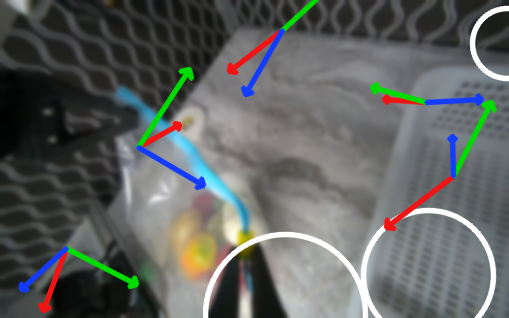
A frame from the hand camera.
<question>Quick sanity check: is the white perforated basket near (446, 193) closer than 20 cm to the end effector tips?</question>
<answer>Nope</answer>
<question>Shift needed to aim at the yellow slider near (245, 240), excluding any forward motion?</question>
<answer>0 cm right and 1 cm up</answer>
